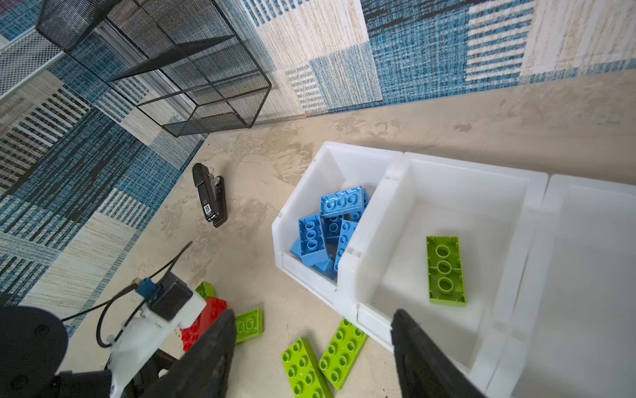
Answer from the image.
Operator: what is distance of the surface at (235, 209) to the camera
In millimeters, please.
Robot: 480 mm.
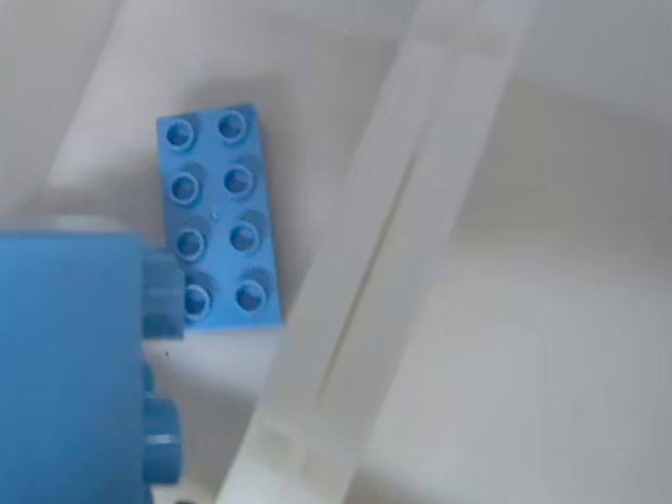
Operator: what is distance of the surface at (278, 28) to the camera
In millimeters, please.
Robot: 234 mm.
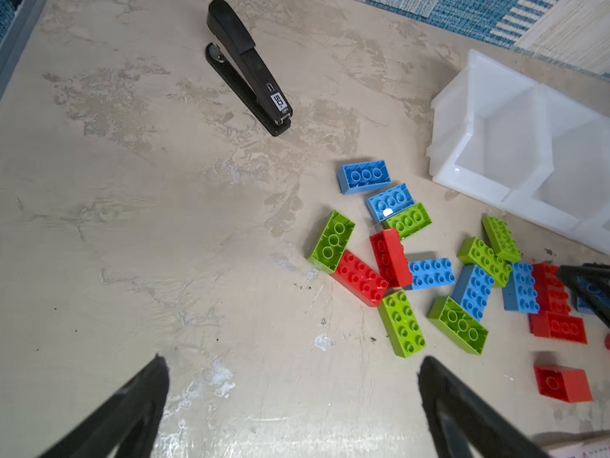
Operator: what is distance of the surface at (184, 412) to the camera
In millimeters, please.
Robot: 240 mm.
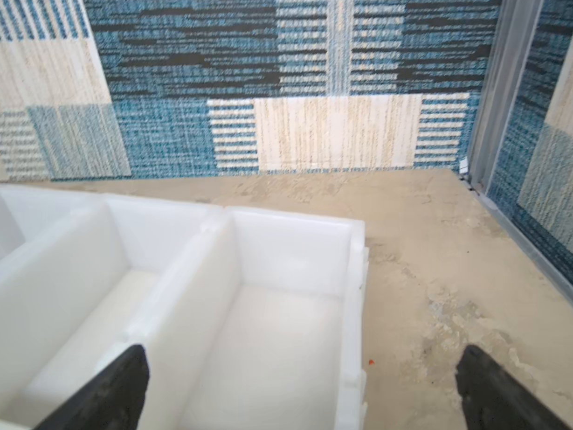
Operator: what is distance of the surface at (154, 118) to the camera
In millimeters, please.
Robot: 484 mm.
